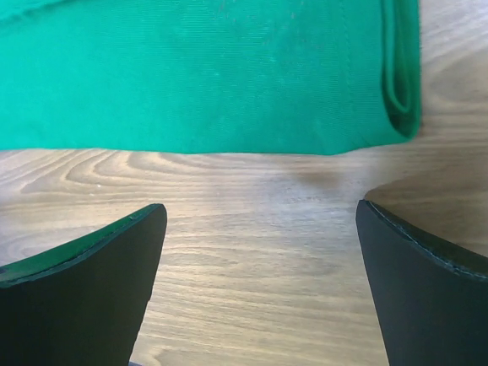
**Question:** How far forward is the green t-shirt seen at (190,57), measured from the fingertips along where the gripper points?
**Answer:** 3 in

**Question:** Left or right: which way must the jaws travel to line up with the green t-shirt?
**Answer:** left

